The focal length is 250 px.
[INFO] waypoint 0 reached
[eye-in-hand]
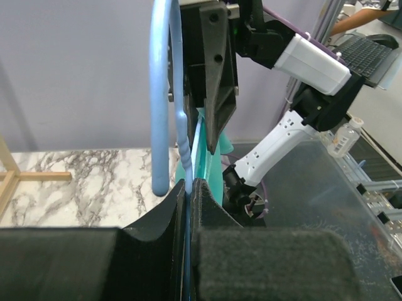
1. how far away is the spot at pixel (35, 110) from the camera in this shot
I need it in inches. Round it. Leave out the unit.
28
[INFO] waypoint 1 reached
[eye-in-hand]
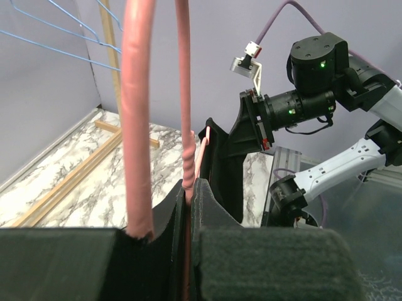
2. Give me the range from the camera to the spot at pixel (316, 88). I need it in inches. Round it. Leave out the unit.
14
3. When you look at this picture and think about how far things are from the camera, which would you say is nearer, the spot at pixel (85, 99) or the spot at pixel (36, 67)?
spot at pixel (36, 67)
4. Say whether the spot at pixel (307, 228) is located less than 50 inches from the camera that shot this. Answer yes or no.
yes
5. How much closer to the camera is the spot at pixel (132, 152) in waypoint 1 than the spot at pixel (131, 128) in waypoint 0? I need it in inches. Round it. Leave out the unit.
29
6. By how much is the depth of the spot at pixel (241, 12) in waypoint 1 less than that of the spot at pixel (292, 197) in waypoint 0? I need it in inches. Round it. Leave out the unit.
4
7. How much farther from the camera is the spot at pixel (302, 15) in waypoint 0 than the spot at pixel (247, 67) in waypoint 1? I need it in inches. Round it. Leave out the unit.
10
